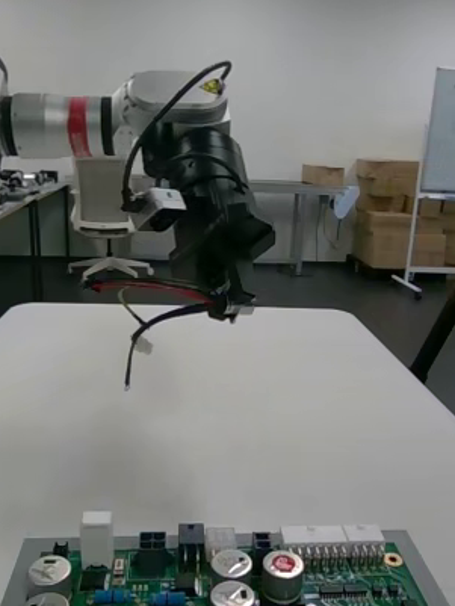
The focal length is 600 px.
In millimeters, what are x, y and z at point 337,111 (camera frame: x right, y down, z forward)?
(894, -1549, 4873)

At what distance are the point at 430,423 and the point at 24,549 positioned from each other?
614 millimetres

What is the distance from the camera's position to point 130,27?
4.587 m

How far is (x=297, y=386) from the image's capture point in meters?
0.878

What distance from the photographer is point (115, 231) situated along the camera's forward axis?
4091 mm

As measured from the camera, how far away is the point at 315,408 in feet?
2.623

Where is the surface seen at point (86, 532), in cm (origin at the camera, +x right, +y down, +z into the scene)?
(-6.2, 10.2, 25.8)

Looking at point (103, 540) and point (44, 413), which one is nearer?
point (103, 540)

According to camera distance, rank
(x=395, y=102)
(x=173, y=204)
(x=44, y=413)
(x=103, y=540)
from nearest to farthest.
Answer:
1. (x=103, y=540)
2. (x=173, y=204)
3. (x=44, y=413)
4. (x=395, y=102)

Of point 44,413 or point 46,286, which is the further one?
point 46,286

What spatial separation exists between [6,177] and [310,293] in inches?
90.55

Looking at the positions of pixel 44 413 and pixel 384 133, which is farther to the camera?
pixel 384 133

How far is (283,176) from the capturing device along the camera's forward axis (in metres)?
4.960

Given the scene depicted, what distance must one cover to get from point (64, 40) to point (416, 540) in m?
4.789

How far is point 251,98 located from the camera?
4779mm

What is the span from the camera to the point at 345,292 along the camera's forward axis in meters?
4.660

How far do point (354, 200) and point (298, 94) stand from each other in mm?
977

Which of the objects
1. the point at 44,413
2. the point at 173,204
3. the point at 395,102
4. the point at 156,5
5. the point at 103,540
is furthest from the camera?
the point at 395,102

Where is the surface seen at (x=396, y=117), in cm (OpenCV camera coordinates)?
(139.5, -152.8, 493.9)

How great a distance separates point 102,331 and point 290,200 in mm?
4207

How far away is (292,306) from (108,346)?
10.654ft

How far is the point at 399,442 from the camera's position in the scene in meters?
0.709

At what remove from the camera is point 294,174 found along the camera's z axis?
16.286 ft
